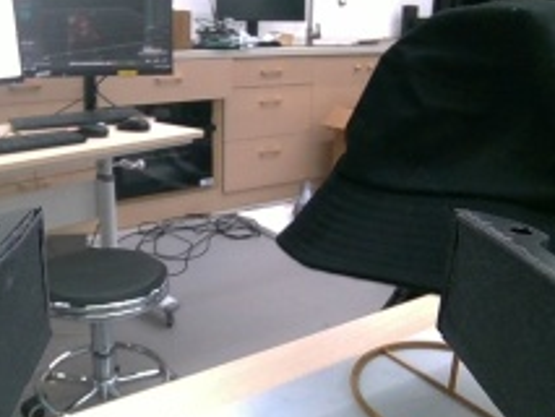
[request] What's the z-distance of the point at 264,196 from the camera (meters)?
[reply] 3.21 m
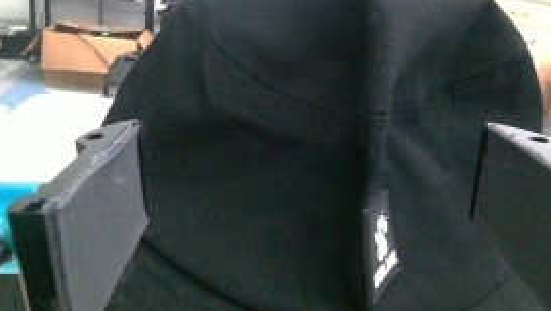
[request] What's the z-distance of the crown at 334,86 from the camera (meters)?
[reply] 0.17 m
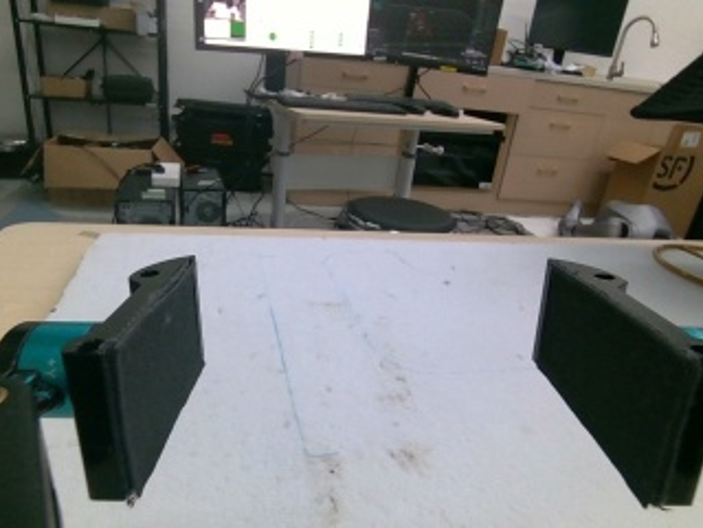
[request] What's the z-distance of the monitor at 284,25 from the camera (meters)?
[reply] 1.58 m
